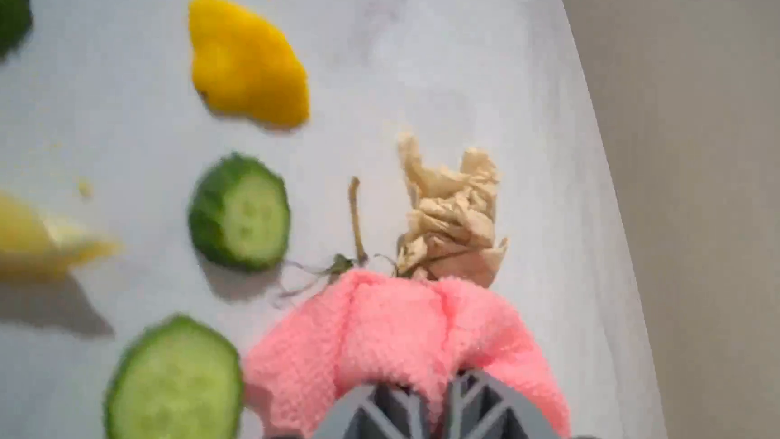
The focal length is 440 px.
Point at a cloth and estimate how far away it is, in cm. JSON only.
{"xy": [373, 327], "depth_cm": 10.7}
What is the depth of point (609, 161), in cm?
84.3
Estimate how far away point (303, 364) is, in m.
0.107
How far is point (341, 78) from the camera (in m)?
0.151
